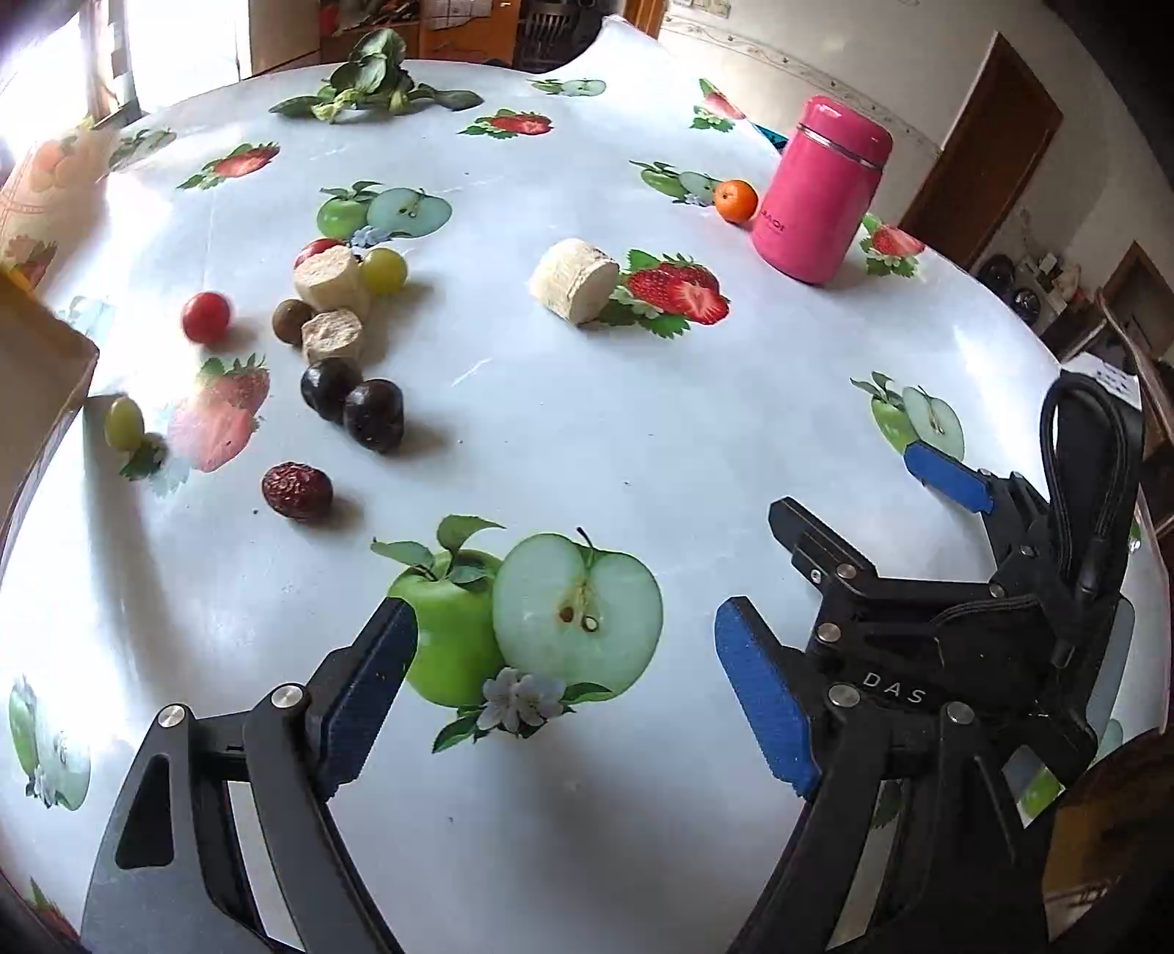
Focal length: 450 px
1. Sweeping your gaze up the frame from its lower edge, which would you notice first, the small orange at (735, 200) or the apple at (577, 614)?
The apple.
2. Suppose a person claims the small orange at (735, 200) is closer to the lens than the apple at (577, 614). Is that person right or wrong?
Wrong.
